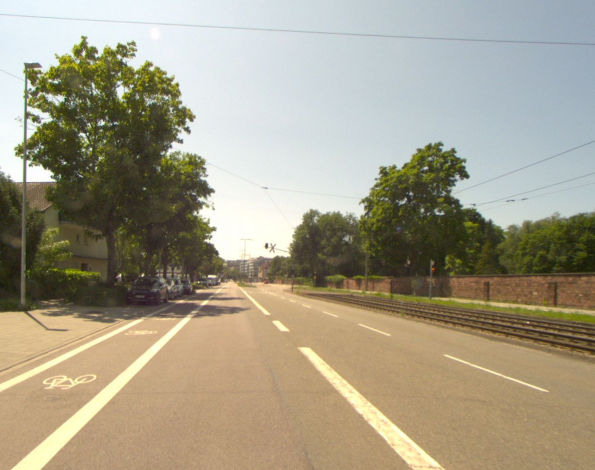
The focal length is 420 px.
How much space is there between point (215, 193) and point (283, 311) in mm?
17981

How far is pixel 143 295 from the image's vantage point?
2212 cm

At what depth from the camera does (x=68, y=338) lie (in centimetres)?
1070

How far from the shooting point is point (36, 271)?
23.6 metres

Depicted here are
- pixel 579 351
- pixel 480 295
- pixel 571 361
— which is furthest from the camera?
pixel 480 295

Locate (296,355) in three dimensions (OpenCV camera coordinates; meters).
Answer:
(-0.10, 2.66, 9.24)

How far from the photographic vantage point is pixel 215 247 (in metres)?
74.1

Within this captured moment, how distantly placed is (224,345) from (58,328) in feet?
19.8

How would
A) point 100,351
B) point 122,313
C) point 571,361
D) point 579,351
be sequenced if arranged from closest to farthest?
point 100,351, point 571,361, point 579,351, point 122,313

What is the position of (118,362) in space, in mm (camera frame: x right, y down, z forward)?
(-3696, 2572, 7975)

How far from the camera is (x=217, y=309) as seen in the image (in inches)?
836

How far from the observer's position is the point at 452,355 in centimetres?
1104

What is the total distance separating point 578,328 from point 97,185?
2235cm

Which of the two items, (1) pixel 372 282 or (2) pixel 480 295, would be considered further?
(1) pixel 372 282

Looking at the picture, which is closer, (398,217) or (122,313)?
(122,313)

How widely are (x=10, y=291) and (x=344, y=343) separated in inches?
618

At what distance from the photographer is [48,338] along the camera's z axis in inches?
412

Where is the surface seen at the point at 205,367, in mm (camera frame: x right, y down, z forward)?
(-1742, 2444, 7472)

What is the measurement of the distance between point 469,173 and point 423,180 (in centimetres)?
561

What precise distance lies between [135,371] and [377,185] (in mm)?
49857

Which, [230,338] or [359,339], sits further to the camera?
[359,339]

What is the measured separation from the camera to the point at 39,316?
14.8 meters

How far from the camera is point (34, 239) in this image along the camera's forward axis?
18579 millimetres
